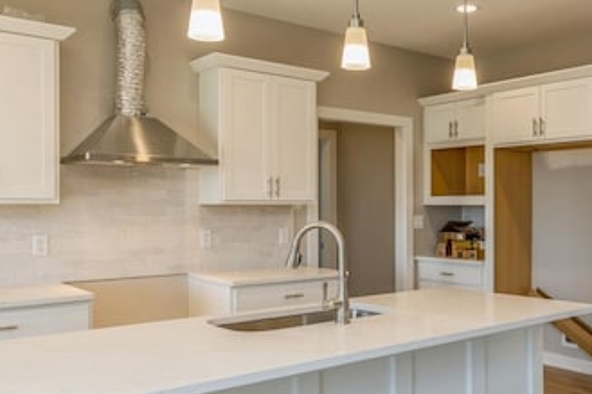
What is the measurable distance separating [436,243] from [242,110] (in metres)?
2.35

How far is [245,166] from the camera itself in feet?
14.3

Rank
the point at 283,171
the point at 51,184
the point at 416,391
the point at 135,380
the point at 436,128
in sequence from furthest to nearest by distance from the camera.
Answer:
the point at 436,128 > the point at 283,171 > the point at 51,184 > the point at 416,391 > the point at 135,380

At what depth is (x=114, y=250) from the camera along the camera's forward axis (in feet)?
13.8

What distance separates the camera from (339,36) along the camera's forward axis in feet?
17.0

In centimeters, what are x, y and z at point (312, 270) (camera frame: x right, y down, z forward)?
(12, 51, 457)

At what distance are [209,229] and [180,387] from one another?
2.85 metres

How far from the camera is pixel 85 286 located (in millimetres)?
4097

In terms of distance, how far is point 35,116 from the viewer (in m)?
3.69

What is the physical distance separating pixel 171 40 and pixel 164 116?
0.49 meters

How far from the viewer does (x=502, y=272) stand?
5.05 metres

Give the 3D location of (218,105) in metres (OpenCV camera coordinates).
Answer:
(-0.47, -0.57, 4.28)

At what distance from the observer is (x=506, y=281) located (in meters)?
5.06

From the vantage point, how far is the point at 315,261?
501cm

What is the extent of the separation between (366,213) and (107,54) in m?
3.09

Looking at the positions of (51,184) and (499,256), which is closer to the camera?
(51,184)

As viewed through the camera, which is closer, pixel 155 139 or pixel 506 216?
pixel 155 139

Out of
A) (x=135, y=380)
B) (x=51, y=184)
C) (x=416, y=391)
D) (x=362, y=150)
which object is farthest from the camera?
(x=362, y=150)

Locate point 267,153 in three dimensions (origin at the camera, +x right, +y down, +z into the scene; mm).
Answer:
(-174, -283, 4440)

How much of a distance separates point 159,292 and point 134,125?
1062mm

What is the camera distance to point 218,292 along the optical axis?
4092 millimetres

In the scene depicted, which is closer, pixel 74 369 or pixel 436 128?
pixel 74 369

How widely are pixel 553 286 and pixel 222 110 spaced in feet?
9.77
